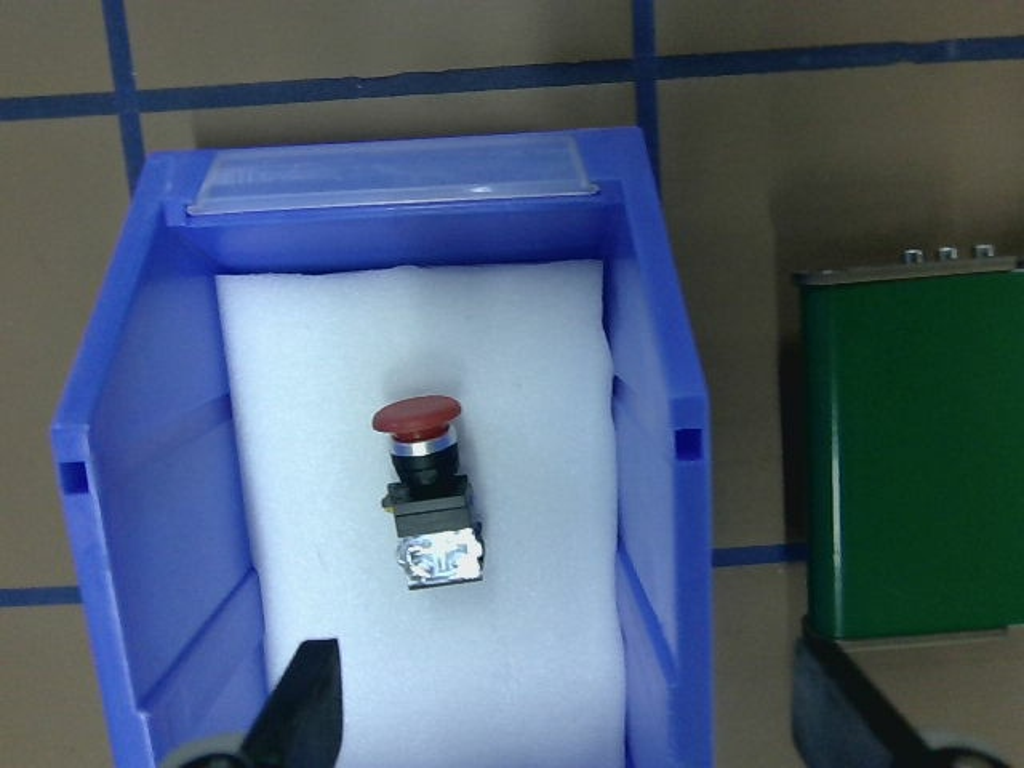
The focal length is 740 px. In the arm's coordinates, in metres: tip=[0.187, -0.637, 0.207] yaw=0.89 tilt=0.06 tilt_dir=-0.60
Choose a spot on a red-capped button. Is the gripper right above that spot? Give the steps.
Red-capped button: pixel (413, 420)
Where the gripper would land: (541, 447)
Error right in the image ≈ -0.055 m
Error up in the image ≈ 0.019 m
Image right, in the arm's axes = (cos(yaw), sin(yaw)) = (cos(0.89), sin(0.89)) = (0.629, 0.777)
Image up, in the arm's axes = (-sin(yaw), cos(yaw)) = (-0.777, 0.629)
Move = error right * image right + error up * image up = -0.055 * (0.629, 0.777) + 0.019 * (-0.777, 0.629) = (-0.049, -0.031) m
New position = tip + move = (0.187, -0.637) + (-0.049, -0.031) = (0.138, -0.668) m
Length of the move = sqrt((-0.049)^2 + (-0.031)^2) = 0.058 m
Lined up (within 0.02 m)? 0.058 >= 0.02, so no
